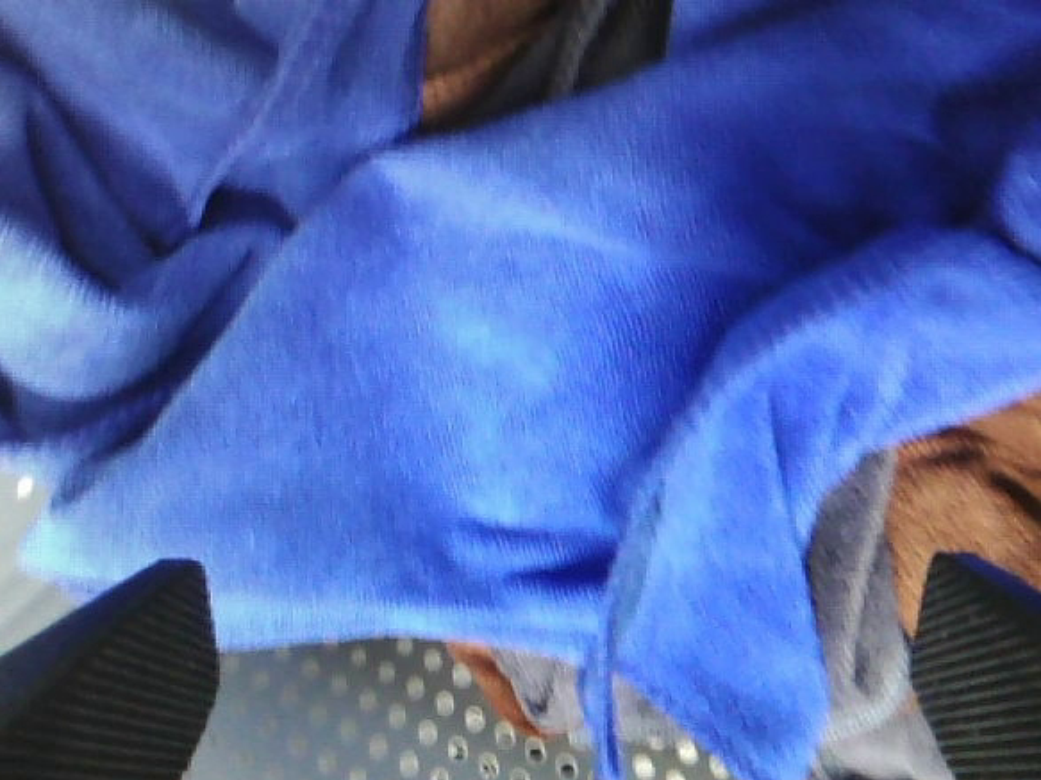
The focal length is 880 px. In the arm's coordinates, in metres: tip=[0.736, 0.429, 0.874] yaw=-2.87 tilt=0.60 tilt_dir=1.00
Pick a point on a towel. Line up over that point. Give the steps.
Towel: at (495, 384)
Where the gripper would land: (716, 364)
Gap right in the picture ≈ -0.049 m
Gap up in the picture ≈ -0.028 m
Picture right, in the arm's axes = (cos(yaw), sin(yaw)) = (cos(-2.87), sin(-2.87)) = (-0.963, -0.268)
Picture up, in the arm's axes = (-sin(yaw), cos(yaw)) = (0.268, -0.963)
Move = gap right * picture right + gap up * picture up = -0.049 * (-0.963, -0.268) + (-0.028) * (0.268, -0.963) = (0.040, 0.040) m
New position = tip + move = (0.736, 0.429) + (0.040, 0.040) = (0.776, 0.469) m
Length of the move = sqrt(0.040^2 + 0.040^2) = 0.057 m
Lined up already (within 0.02 m)? 0.057 >= 0.02, so no
